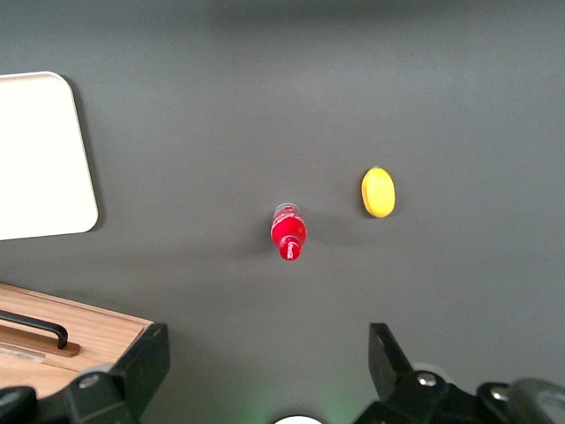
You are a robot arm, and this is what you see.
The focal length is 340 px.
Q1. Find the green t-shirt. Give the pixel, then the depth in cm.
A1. Not in view.

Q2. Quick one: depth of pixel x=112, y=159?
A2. 57.4 cm.

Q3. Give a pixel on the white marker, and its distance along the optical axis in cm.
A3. Not visible.

